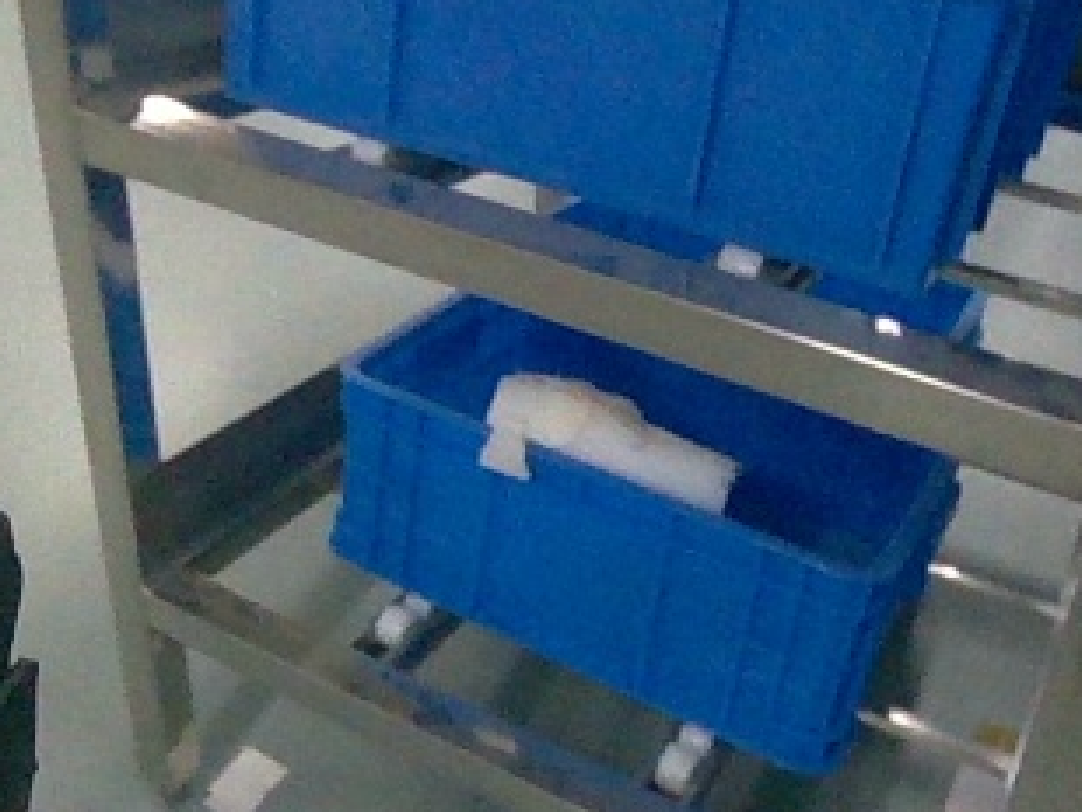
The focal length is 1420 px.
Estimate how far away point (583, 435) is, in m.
0.98
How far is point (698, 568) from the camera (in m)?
0.94
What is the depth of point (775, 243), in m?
0.72
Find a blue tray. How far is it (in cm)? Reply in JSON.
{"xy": [744, 617], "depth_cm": 93.6}
